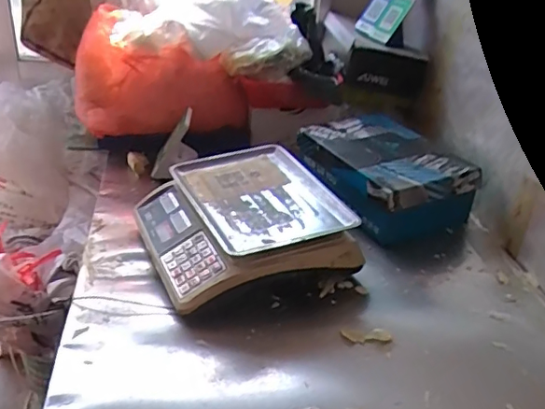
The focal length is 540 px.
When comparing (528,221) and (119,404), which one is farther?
(528,221)

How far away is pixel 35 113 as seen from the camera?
148.4 cm

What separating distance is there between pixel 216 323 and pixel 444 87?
2.752ft

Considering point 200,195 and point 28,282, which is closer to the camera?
point 200,195

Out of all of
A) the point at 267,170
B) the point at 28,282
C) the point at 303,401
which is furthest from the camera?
the point at 28,282

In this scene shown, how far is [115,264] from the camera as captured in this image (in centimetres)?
100.2

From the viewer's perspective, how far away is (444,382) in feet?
2.528

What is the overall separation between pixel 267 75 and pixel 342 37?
0.973ft

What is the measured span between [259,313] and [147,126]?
0.711m

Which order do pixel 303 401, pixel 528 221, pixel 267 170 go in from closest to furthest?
pixel 303 401, pixel 528 221, pixel 267 170

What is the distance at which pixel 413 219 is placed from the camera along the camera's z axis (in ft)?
3.436

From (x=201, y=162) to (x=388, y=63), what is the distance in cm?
60.4

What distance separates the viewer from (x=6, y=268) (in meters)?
1.290

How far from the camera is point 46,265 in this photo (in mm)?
1315

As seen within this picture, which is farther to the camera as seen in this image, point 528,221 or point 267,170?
point 267,170

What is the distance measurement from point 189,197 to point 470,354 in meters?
0.554

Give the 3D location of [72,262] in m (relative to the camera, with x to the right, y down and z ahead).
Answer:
(-0.466, 0.136, 1.257)

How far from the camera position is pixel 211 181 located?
105.5 centimetres

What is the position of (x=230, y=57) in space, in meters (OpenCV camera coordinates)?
(-0.102, -0.361, 1.327)

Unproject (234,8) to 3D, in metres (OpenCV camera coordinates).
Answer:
(-0.094, -0.488, 1.348)

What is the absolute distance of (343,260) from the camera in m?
0.934

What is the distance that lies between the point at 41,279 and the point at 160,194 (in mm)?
448

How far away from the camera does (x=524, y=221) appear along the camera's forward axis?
39.24 inches
